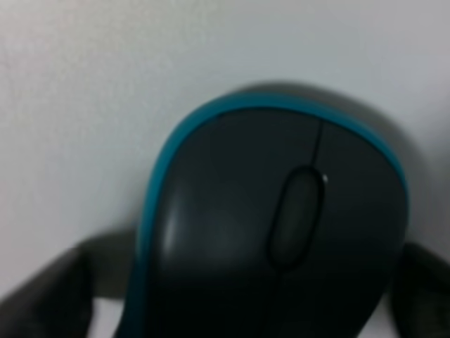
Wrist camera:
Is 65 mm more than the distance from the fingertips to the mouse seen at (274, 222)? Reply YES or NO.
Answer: YES
